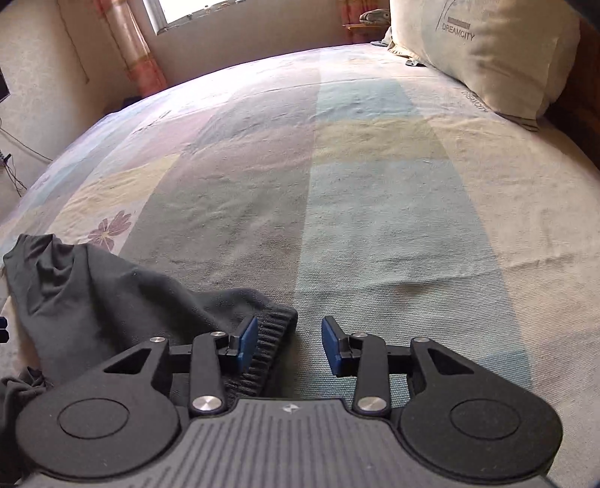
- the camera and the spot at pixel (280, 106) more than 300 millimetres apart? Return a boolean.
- true
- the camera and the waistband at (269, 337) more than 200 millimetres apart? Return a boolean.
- false
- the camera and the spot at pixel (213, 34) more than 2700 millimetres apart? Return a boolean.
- false
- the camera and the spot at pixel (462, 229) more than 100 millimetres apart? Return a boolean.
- true
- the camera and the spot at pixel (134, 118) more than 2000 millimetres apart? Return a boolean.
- false
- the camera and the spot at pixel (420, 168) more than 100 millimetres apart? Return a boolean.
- true
